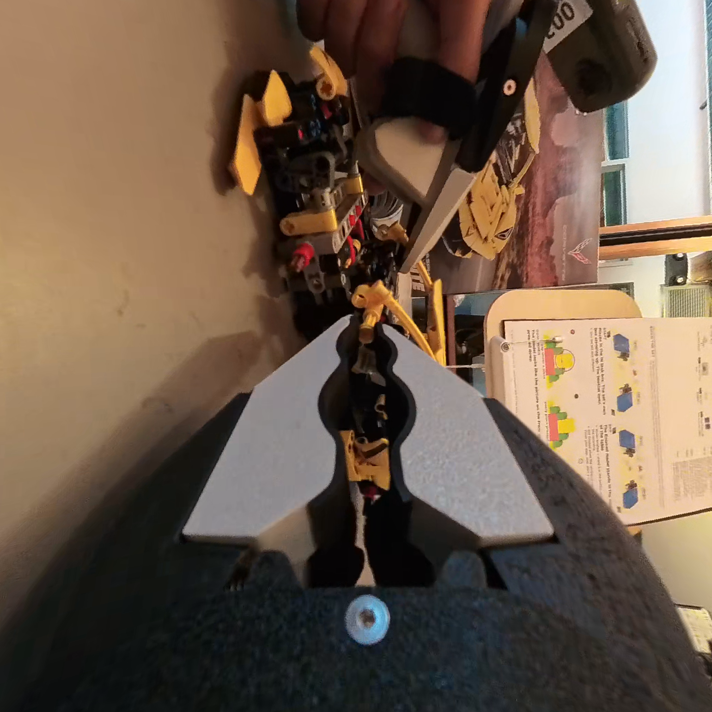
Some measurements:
Question: the surface at x=663, y=302 or the connector seen at x=369, y=303 nearer to camera
Answer: the connector seen at x=369, y=303

Question: the surface at x=317, y=133 vs the surface at x=141, y=66, which is further away
Answer: the surface at x=317, y=133

Question: Which has the larger distance to the camera, the surface at x=253, y=233 or the surface at x=556, y=364?
Answer: the surface at x=556, y=364

Question: Range to the surface at x=416, y=624 in inches?
Answer: 1.9 inches

Question: Find the distance between the surface at x=30, y=247 and the camera. Give it in inches.
Answer: 2.7 inches

